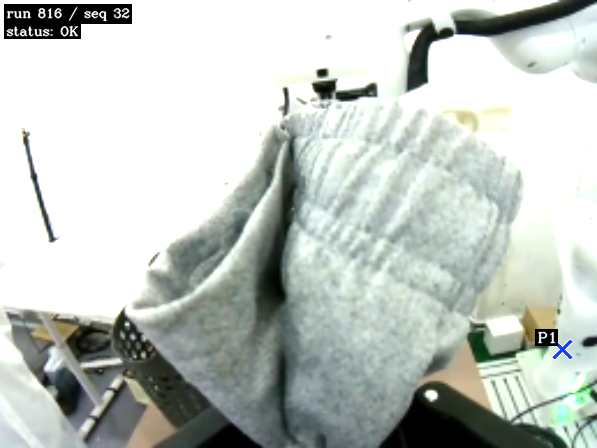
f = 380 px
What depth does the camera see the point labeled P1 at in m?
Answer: 0.57 m
